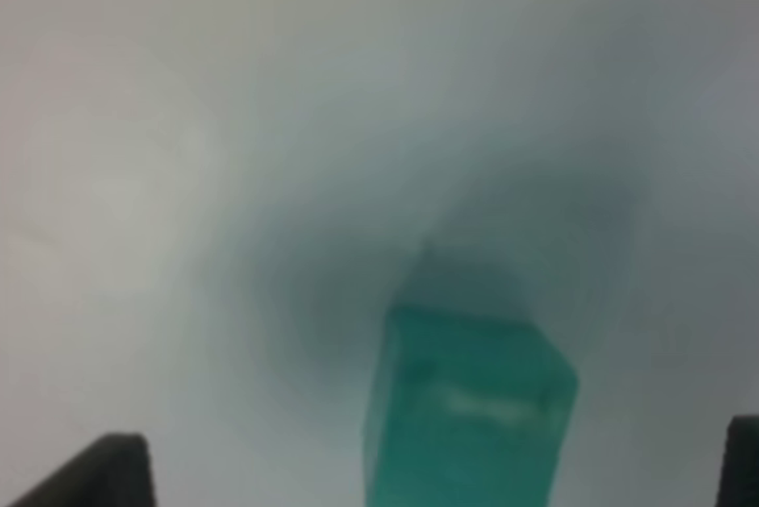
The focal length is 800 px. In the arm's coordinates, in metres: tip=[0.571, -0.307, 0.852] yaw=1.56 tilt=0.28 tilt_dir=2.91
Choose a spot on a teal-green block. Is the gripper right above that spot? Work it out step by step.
Teal-green block: pixel (467, 415)
Going straight down, the gripper lands at: (383, 359)
Gap right in the image ≈ 0.016 m
Gap up in the image ≈ -0.007 m
Image right, in the arm's axes = (cos(yaw), sin(yaw)) = (cos(1.56), sin(1.56)) = (0.011, 1.000)
Image up, in the arm's axes = (-sin(yaw), cos(yaw)) = (-1.000, 0.011)
Move = gap right × image right + gap up × image up = 0.016 × (0.011, 1.000) + (-0.007) × (-1.000, 0.011) = (0.007, 0.016) m
Goal = tip + move = (0.571, -0.307) + (0.007, 0.016) = (0.578, -0.291) m
Length of the move = √(0.007² + 0.016²) = 0.017 m
Lined up (within 0.02 m)? 0.017 < 0.02, so yes
